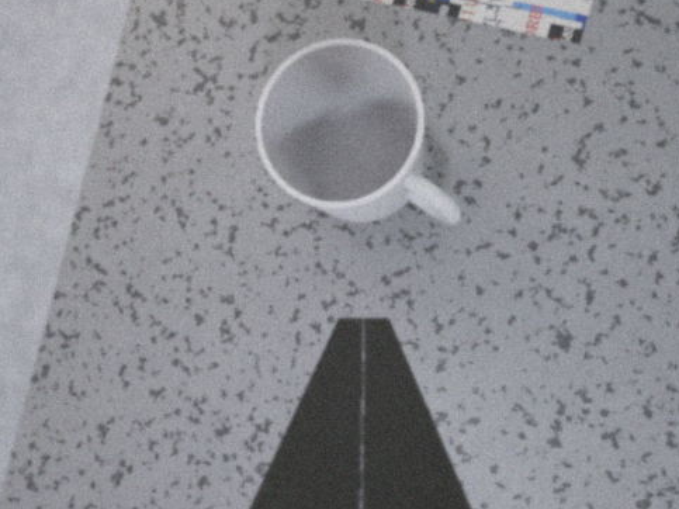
Input: Need to know: does aligning with the mug at (347, 132) require a leftward move of the jaws? True or false?
Output: True.
Input: Need to know: does aligning with the surface at (33, 390) require a leftward move of the jaws? True or false?
Output: True.
Input: tcp to the mug at (347, 132) along the approach axis, how far
I need it in inches.
Output: 8.1 inches.
